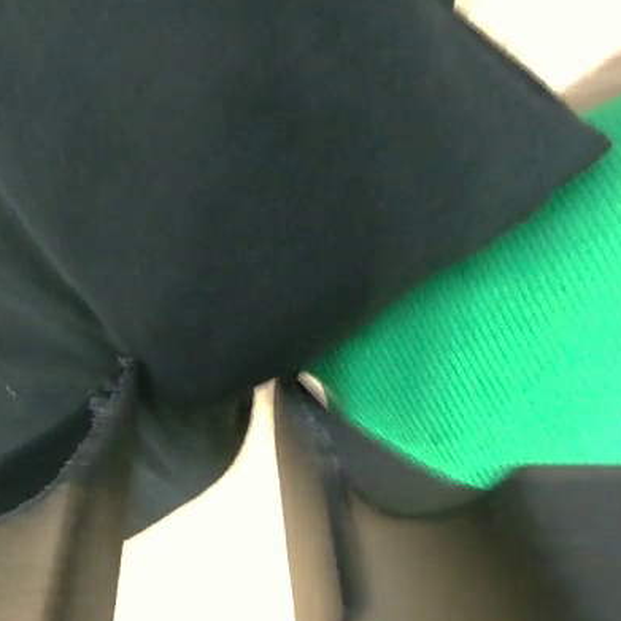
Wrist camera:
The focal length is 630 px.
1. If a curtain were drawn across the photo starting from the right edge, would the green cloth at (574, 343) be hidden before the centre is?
yes
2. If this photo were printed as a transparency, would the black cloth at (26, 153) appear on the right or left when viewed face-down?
right
